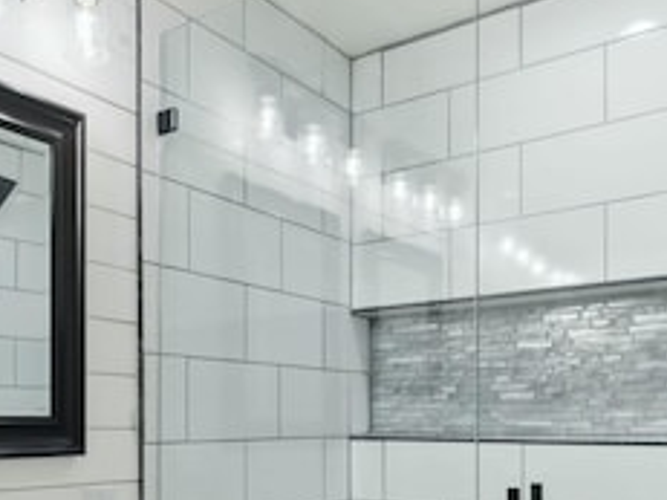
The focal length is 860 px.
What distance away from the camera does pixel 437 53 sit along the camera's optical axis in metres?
2.49

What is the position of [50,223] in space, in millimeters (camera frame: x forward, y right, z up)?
(1708, -581, 55)

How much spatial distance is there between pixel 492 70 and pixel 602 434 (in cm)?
95

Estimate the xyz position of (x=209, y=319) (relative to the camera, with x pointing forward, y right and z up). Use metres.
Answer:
(2.12, -0.31, -0.17)

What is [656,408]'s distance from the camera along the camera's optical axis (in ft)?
7.00

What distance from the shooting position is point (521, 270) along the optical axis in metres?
2.29

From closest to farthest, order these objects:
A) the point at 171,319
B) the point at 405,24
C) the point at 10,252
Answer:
1. the point at 10,252
2. the point at 171,319
3. the point at 405,24

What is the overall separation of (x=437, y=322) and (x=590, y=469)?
1.69 feet

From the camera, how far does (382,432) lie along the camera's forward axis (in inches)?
94.8

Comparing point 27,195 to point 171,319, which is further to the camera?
point 171,319

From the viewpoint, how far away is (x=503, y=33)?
7.88 ft

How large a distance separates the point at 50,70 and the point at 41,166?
0.69ft

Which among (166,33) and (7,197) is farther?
(166,33)

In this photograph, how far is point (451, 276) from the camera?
236cm

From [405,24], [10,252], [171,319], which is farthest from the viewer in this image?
[405,24]

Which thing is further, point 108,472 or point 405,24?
point 405,24

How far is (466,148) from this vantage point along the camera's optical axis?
94.8 inches

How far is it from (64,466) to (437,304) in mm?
1104

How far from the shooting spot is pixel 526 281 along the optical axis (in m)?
2.28

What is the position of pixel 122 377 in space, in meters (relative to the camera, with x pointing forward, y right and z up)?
(1.86, -0.47, -0.28)

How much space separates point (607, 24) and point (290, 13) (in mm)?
787

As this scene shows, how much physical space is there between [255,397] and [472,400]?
0.55 meters

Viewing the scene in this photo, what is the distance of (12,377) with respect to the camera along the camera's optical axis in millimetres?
1571
